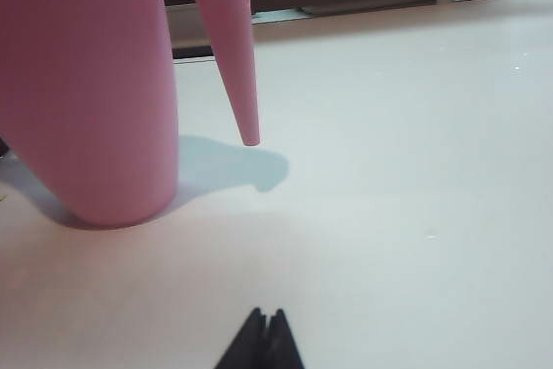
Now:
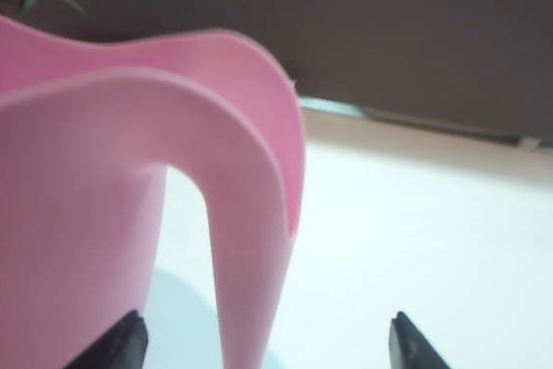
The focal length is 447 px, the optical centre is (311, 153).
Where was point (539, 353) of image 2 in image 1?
[454, 106]
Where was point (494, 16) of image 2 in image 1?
out of view
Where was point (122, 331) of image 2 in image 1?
on the gripper
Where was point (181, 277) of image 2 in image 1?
[198, 134]
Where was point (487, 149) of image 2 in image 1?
[412, 12]
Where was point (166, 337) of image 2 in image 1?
[200, 161]
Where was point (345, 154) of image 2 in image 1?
[298, 43]
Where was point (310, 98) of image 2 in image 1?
[258, 12]
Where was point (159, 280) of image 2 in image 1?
[182, 139]
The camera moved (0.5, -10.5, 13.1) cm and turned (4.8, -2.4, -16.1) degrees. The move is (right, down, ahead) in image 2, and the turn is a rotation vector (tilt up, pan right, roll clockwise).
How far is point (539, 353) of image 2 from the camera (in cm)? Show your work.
Same point in image 1: (454, 106)
Lens distortion: small
With the camera's turn undone = (454, 106) rotated by (-4.8, 2.4, 16.1) degrees = (477, 187)
Parallax in y = 187 - 353 = -166 px
Pixels from centre = 187 - 153 = 34 px
Depth = (focal length × move down - pixels from centre × move ahead) / parallax = (447 × (-10.5) - 34 × 13.1) / (-166) = (-4693.5 - 445.4) / (-166) = -5138.9 / (-166) = 31.0 cm
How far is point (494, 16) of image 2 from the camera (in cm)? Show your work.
Same point in image 1: out of view, so can't triangulate
Estimated depth ≈ 53.8 cm
